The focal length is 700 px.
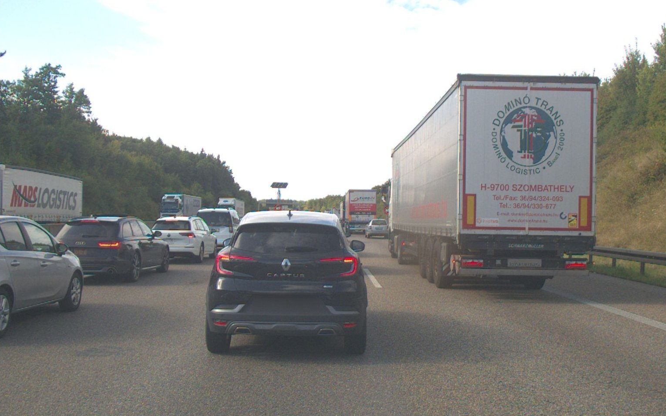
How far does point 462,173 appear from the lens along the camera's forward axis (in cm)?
1264

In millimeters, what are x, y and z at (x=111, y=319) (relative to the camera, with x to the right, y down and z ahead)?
(-3264, 1562, 10393)

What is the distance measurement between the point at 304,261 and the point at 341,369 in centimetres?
111

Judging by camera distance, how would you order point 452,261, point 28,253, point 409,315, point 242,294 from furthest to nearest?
point 452,261, point 409,315, point 28,253, point 242,294

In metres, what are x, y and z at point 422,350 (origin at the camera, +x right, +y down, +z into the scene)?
(1.04, 1.58, 8.13)

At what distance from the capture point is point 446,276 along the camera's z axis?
49.8ft

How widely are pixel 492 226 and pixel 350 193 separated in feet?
169

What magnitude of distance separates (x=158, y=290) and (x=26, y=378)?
25.9 feet

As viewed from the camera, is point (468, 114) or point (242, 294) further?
point (468, 114)

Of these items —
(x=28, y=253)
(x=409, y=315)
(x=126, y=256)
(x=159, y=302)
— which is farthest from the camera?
(x=126, y=256)

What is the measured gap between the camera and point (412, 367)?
7206 millimetres

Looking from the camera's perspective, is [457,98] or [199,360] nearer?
[199,360]

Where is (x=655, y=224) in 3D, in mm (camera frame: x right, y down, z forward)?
(13136, 642, 28383)

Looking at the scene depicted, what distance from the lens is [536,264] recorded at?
13.0 metres

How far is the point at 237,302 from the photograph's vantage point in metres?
7.16

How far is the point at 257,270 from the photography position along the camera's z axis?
23.6 feet

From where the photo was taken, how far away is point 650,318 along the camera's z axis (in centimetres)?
1094

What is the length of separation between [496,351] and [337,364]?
80.8 inches

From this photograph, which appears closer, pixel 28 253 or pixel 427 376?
pixel 427 376

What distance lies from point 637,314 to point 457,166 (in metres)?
3.89

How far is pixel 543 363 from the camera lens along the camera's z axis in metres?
7.53

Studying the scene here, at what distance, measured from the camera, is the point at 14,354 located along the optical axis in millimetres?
7880

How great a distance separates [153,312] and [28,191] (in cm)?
3682
